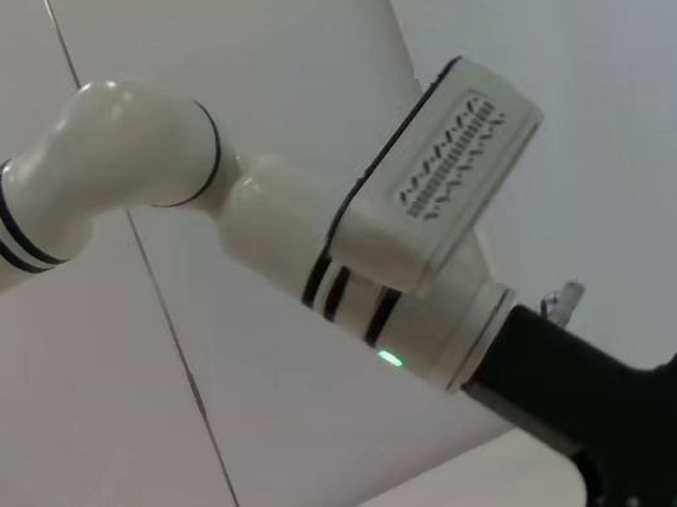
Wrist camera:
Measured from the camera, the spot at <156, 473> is 80.0 cm away.
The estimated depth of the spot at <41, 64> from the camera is 78.9 cm.
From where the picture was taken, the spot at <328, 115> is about 87.8 cm away.
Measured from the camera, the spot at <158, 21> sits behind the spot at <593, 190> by 11.2 cm.
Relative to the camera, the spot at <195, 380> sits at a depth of 81.6 cm.
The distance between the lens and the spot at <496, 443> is 86.6 cm.
